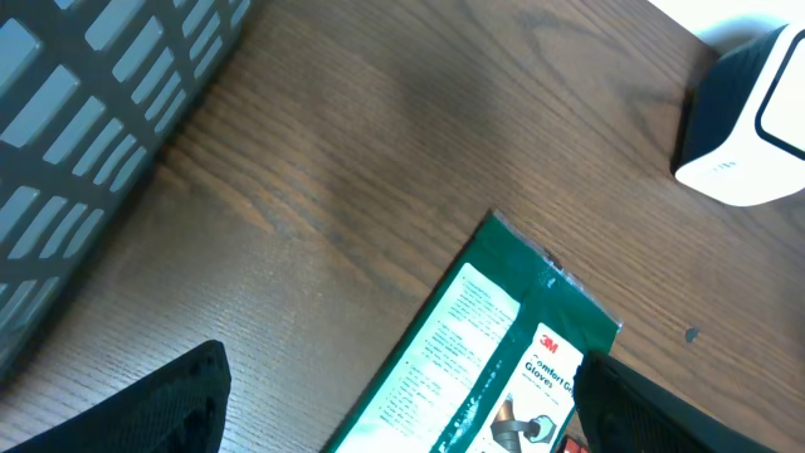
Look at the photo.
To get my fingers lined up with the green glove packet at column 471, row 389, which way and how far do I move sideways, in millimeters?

Maybe 43 mm right.

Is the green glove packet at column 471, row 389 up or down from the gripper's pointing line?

Shift down.

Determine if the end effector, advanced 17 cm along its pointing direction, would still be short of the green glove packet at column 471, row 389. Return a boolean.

false

